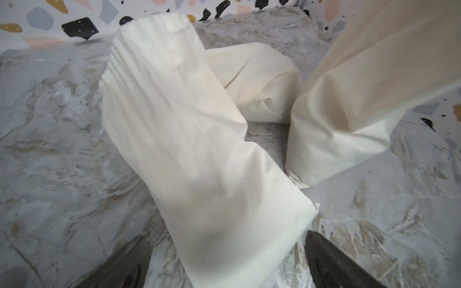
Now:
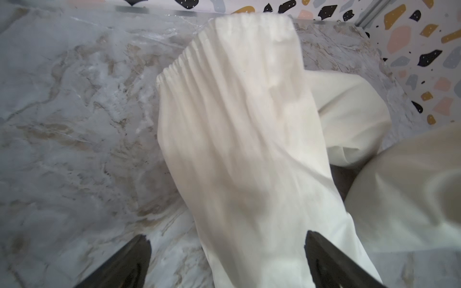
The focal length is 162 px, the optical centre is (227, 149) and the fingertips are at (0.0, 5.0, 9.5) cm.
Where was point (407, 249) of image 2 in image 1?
[334, 170]
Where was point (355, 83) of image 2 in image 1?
[256, 48]
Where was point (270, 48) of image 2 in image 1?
[170, 38]
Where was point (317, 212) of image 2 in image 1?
[218, 141]
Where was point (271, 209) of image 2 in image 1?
[186, 148]
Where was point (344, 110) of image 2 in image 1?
[251, 71]
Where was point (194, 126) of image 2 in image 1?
[128, 108]
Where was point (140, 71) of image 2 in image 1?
[97, 87]
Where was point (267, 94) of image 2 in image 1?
[175, 71]
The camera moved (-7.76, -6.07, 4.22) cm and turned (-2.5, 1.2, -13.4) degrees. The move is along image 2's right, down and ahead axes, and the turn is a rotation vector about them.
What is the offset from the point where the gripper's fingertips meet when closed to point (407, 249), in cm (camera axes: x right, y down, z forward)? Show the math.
Match in image 1: (334, 170)
Lens distortion: small
Corrected for the turn = (334, 170) rotated by (2.5, -1.2, 13.4) degrees = (322, 186)
Shift in x = 322 - 407 = -85 px
Pixels from centre = 322 - 227 = 95 px
Depth = (focal length · move right - pixels from centre · move ahead) / shift = (162 · (-7.76) - 95 · 4.22) / (-85) = (-1257.12 - 400.9) / (-85) = -1658.02 / (-85) = 19.5 cm
Right of the camera ≈ 21.8 cm
Down from the camera ≈ 11.2 cm
From the fingertips = (right, down, depth) - fingertips = (21.8, 11.2, 19.5) - (0.0, 5.0, 9.5) = (21.8, 6.2, 10.0) cm
Would the fingertips close on that exact spot? no
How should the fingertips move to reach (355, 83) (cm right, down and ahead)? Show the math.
Match in image 1: (256, 48)
Lens distortion: small
Corrected for the turn = (256, 48) rotated by (2.5, -1.2, 13.4) degrees = (277, 48)
Shift in x = 277 - 355 = -78 px
Pixels from centre = 277 - 227 = 50 px
Depth = (focal length · move right - pixels from centre · move ahead) / shift = (162 · (-7.76) - 50 · 4.22) / (-78) = (-1257.12 - 211) / (-78) = -1468.12 / (-78) = 18.8 cm
Right of the camera ≈ 14.9 cm
Down from the camera ≈ -7.3 cm
From the fingertips = (right, down, depth) - fingertips = (14.9, -7.3, 18.8) - (0.0, 5.0, 9.5) = (14.9, -12.3, 9.3) cm
Would the fingertips close on that exact spot? no
